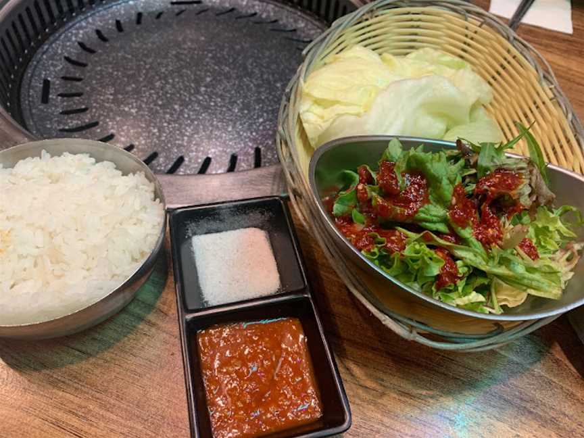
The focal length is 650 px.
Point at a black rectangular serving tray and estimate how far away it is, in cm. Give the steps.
Pixel: (230, 221)
Endpoints: (172, 245), (295, 236)
Size in pixels = √((295 - 172)² + (245 - 236)²) = 123 px
Physical size ≈ 7.3 cm
Distance from the camera = focal length × physical size / size in pixels = 650 × 7.3 / 123 = 38.6 cm
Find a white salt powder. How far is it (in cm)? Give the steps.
Pixel: (235, 265)
Endpoints: (195, 261), (277, 270)
Size in pixels = √((277 - 195)² + (270 - 261)²) = 82 px
Physical size ≈ 4.8 cm
Distance from the camera = focal length × physical size / size in pixels = 650 × 4.8 / 82 = 38.0 cm
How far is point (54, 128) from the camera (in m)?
0.46
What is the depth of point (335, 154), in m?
0.38
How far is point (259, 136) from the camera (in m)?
0.47
